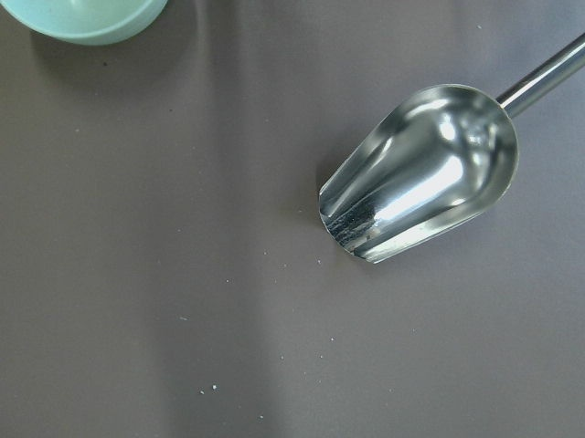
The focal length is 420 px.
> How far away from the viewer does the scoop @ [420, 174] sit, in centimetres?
31.0 cm
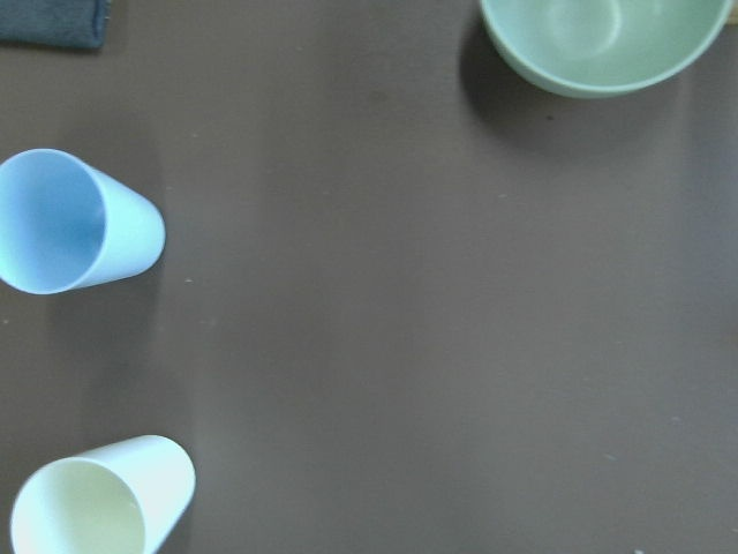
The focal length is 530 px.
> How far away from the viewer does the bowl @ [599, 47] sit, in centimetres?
33.1 cm
